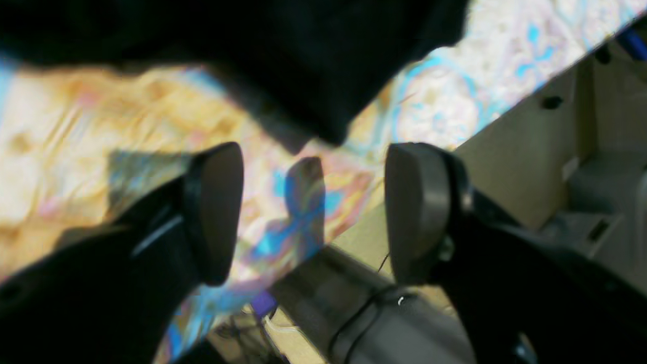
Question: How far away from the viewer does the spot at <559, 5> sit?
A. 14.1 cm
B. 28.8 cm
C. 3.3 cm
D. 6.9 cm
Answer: B

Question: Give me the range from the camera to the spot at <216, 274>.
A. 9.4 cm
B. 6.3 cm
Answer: A

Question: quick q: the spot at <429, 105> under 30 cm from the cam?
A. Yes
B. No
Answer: A

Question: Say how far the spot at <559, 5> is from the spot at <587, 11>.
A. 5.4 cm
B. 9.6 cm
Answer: A

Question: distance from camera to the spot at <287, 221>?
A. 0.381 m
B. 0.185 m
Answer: B

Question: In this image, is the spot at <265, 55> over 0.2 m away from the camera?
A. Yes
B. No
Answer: B

